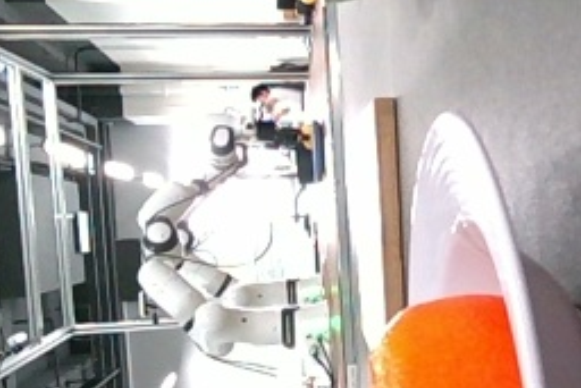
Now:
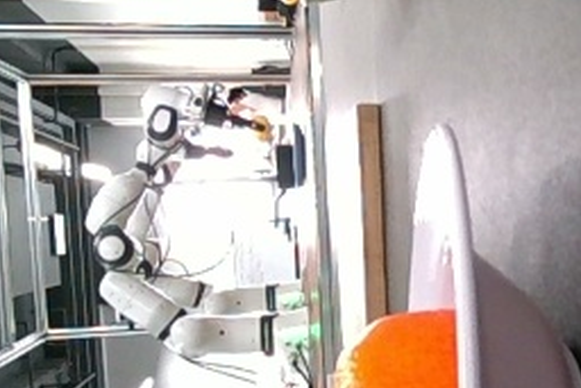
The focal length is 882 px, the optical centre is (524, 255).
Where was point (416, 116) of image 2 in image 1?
[429, 109]
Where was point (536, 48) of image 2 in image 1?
[532, 42]
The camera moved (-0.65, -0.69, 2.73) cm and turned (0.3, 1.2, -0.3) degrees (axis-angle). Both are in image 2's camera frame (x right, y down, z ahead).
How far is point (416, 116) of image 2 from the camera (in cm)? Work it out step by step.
Match in image 1: (429, 109)
Lens distortion: small
Without the rotation = (429, 109) rotated by (-0.3, -1.2, 0.3) degrees = (411, 113)
Parallax in x = 411 - 416 = -5 px, too small to triangulate
Depth: about 46.4 cm
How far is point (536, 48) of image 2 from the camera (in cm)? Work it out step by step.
Match in image 1: (532, 42)
Lens distortion: small
Without the rotation = (532, 42) rotated by (-0.3, -1.2, 0.3) degrees = (515, 47)
Parallax in x = 515 - 536 = -21 px
Pixels from centre = 515 - 524 = -9 px
Depth = (focal length * move right - pixels from centre * move ahead) / parallax = (882 * (-0.65) - (-9) * 2.73) / (-21) = (-573.3 - (-24.57)) / (-21) = -548.73 / (-21) = 26.1 cm
